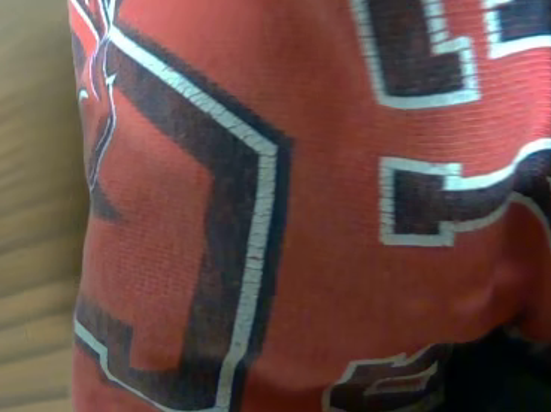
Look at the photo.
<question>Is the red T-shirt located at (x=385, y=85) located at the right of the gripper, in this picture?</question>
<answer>Yep</answer>
